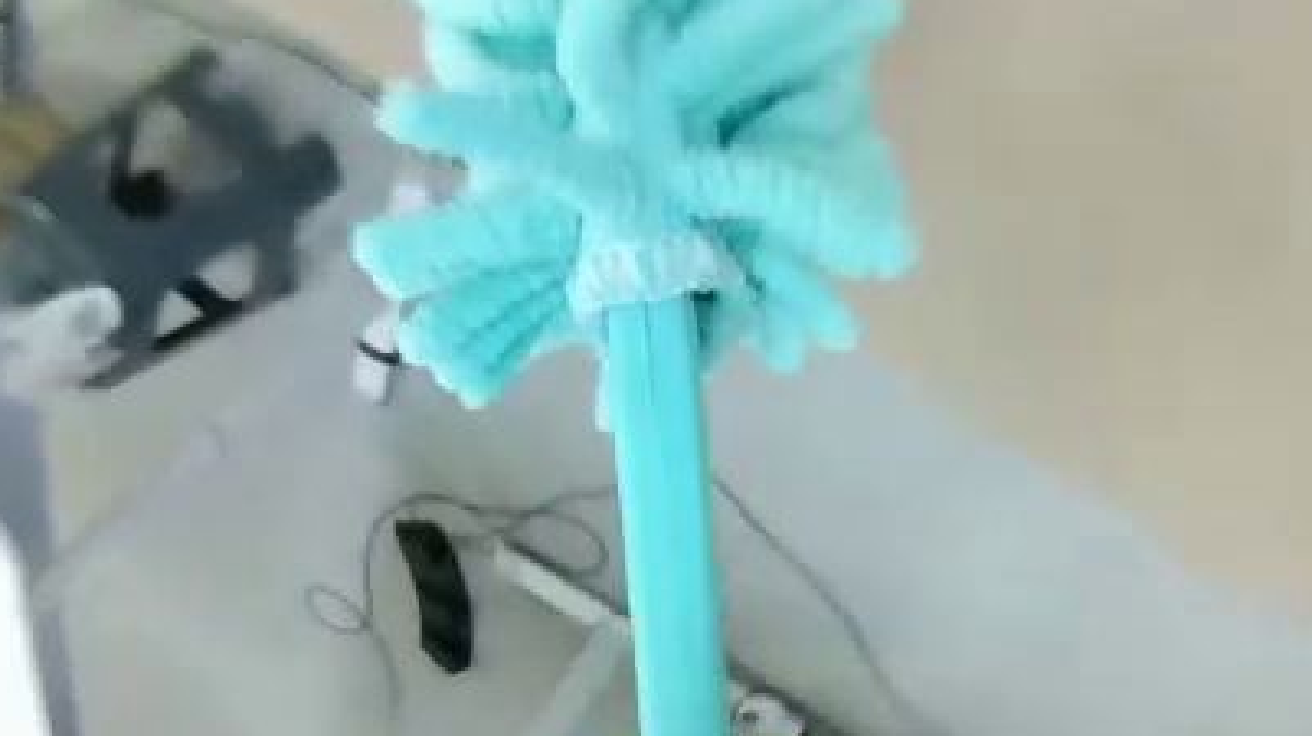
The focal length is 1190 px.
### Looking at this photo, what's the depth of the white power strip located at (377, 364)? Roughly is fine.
The camera is 186 centimetres from the white power strip located at (377, 364).

